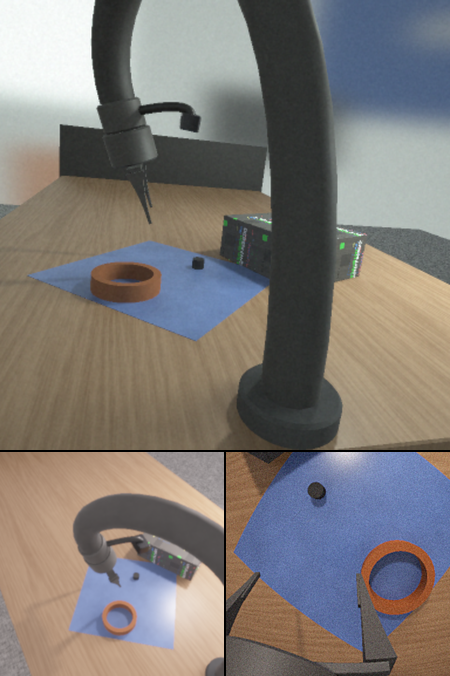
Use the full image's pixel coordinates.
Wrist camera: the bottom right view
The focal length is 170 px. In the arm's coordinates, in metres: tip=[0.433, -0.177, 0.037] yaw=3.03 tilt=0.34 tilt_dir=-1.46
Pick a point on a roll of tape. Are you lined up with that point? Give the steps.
Roll of tape: at (415, 595)
Spot straight below the gripper: (326, 555)
Offset right in the picture ~ 0.122 m
Offset up in the picture ~ -0.055 m
Picture right, in the arm's axes = (cos(yaw), sin(yaw)) = (cos(3.03), sin(3.03)) = (-0.994, 0.111)
Picture up, in the arm's axes = (-sin(yaw), cos(yaw)) = (-0.111, -0.994)
Move = offset right * picture right + offset up * picture up = 0.122 * (-0.994, 0.111) + (-0.055) * (-0.111, -0.994) = (-0.115, 0.068) m
Goal = tip + move = (0.433, -0.177) + (-0.115, 0.068) = (0.318, -0.109) m
Length of the move = sqrt((-0.115)**2 + 0.068**2) = 0.134 m
Lined up (within 0.02 m)? 0.134 >= 0.02, so no
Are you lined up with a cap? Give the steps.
Cap: at (316, 490)
Spot straight below the gripper: (326, 555)
Offset right in the picture ~ -0.007 m
Offset up in the picture ~ 0.086 m
Picture right, in the arm's axes = (cos(yaw), sin(yaw)) = (cos(3.03), sin(3.03)) = (-0.994, 0.111)
Picture up, in the arm's axes = (-sin(yaw), cos(yaw)) = (-0.111, -0.994)
Move = offset right * picture right + offset up * picture up = -0.007 * (-0.994, 0.111) + 0.086 * (-0.111, -0.994) = (-0.003, -0.086) m
Goal = tip + move = (0.433, -0.177) + (-0.003, -0.086) = (0.430, -0.263) m
Length of the move = sqrt((-0.003)**2 + (-0.086)**2) = 0.086 m
Lined up (within 0.02 m)? 0.086 >= 0.02, so no
